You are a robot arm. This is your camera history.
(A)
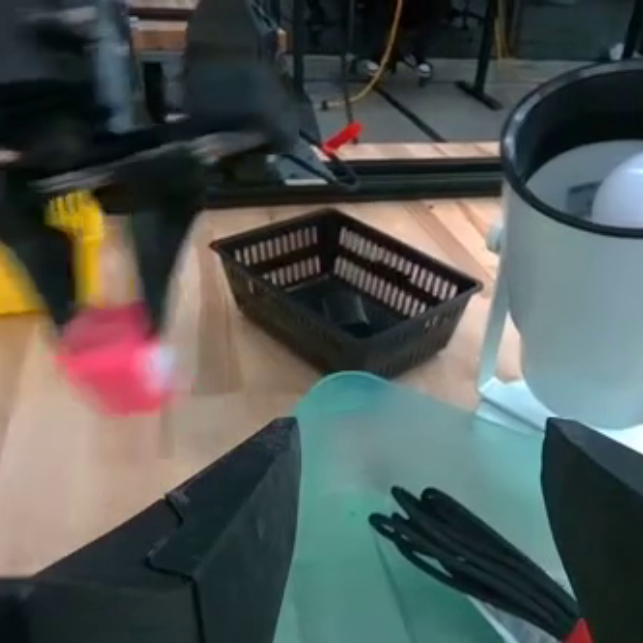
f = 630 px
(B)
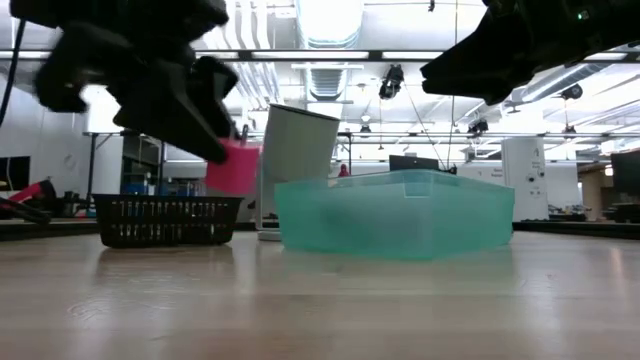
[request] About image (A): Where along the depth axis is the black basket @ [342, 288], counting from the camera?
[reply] 48.3 centimeters
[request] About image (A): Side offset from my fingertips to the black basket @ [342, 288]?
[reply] left 3.3 centimeters
